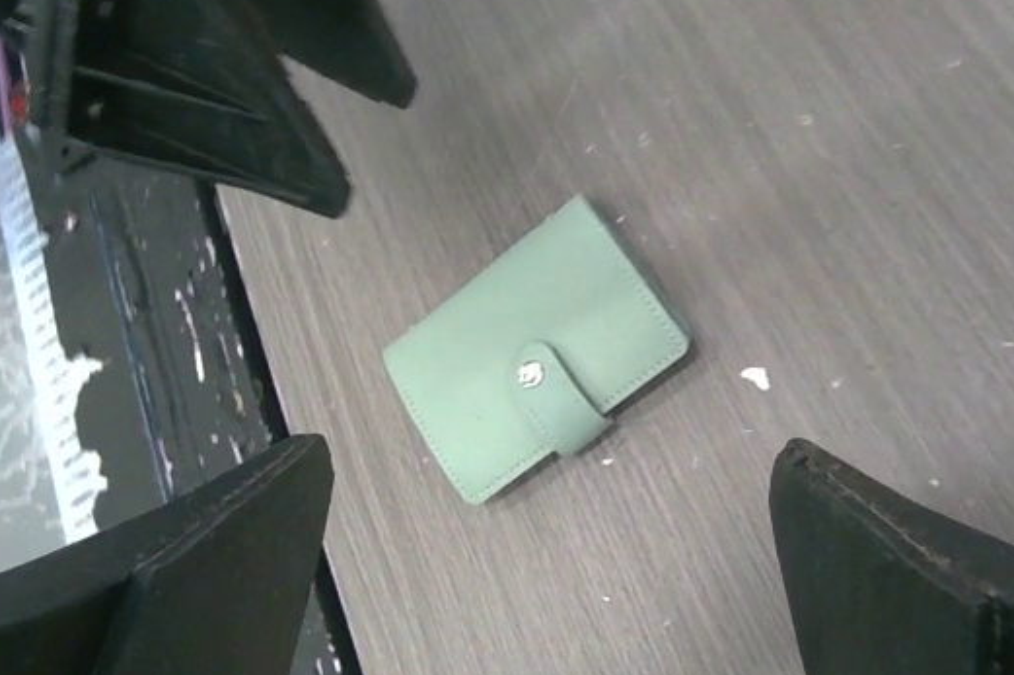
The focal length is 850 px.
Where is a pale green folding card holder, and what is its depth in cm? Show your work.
Pixel: (516, 368)
Edge pixels: (424, 440), (644, 275)
Size in pixels = √((644 - 424)² + (440 - 275)²) = 275 px
Physical size ≈ 10.5 cm
Distance from the camera = focal length · physical size / size in pixels = 850 · 10.5 / 275 = 32.5 cm
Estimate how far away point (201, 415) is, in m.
0.390
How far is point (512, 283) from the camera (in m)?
0.323
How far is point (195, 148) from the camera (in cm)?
24.1
